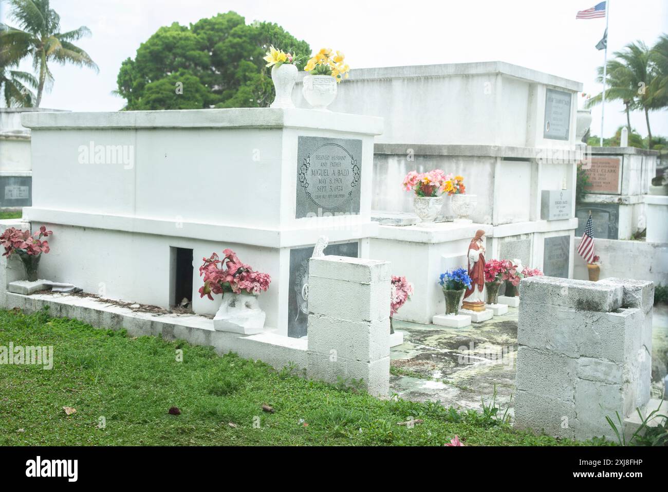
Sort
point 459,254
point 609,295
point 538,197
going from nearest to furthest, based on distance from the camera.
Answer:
point 609,295 → point 459,254 → point 538,197

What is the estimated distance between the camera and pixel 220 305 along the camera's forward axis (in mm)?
8188

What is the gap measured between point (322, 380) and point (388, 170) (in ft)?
22.5

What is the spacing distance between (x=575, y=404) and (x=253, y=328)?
3.39 metres

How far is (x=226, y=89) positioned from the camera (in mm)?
39656

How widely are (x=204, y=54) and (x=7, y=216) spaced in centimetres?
2094

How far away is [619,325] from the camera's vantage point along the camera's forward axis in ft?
17.3

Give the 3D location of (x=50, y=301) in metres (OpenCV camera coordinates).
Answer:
(-3.46, 0.68, 8.95)

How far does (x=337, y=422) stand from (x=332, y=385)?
98cm

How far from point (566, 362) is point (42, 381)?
450 cm

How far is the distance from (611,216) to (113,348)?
14718mm

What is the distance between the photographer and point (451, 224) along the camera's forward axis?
466 inches

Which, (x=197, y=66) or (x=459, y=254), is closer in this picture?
(x=459, y=254)

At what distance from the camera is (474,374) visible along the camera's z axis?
7754mm

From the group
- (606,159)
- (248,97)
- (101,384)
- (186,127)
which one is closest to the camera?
(101,384)

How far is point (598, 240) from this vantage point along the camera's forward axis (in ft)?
49.1

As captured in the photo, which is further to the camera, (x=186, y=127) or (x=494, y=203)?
(x=494, y=203)

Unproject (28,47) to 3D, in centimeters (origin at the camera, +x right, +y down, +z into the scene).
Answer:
(-1483, -964, 3550)

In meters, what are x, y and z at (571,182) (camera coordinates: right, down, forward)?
(4.83, -1.29, 14.92)

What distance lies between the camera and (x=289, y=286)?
800 cm

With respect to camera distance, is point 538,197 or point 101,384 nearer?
point 101,384

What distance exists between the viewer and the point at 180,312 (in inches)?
339

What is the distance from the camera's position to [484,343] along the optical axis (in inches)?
370
